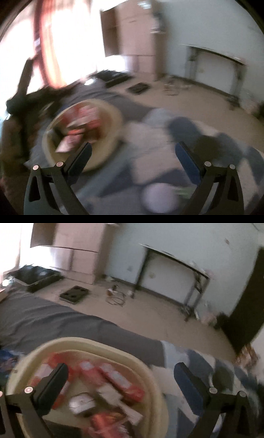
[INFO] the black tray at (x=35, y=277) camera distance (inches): 37.8
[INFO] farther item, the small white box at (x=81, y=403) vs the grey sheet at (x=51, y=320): grey sheet
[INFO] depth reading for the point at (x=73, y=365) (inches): 7.1
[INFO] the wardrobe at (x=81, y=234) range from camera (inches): 40.2
